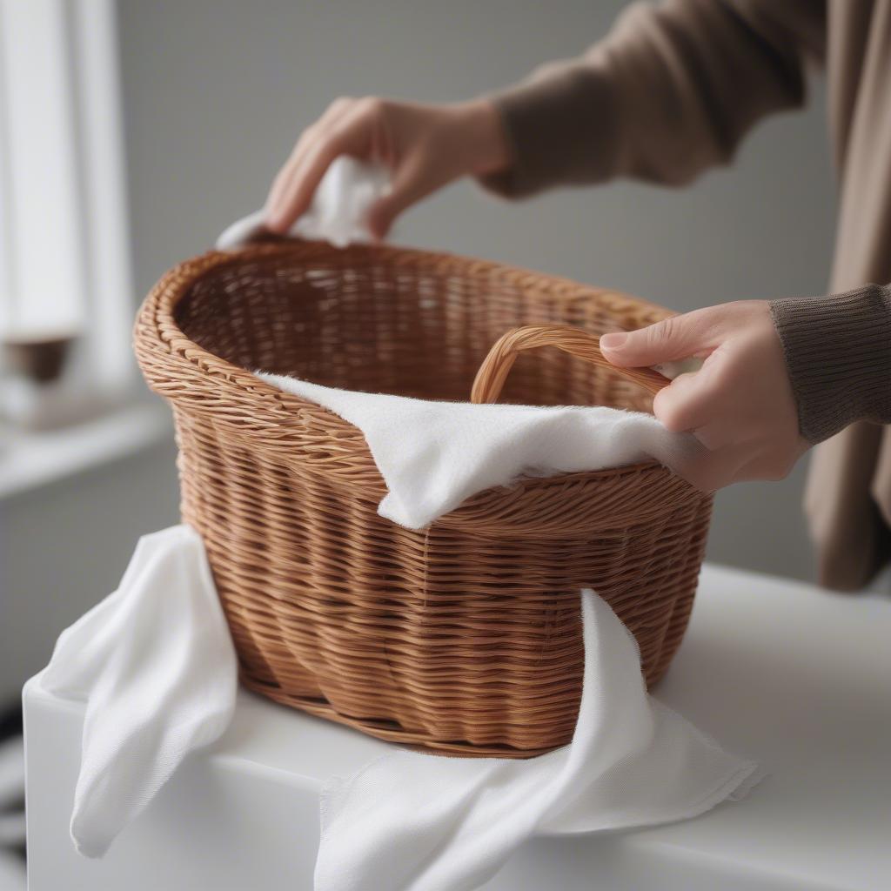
- Any idea how wide the wicker basket near (x=323, y=491) is? Report lengths in cm. Round it.
= 39
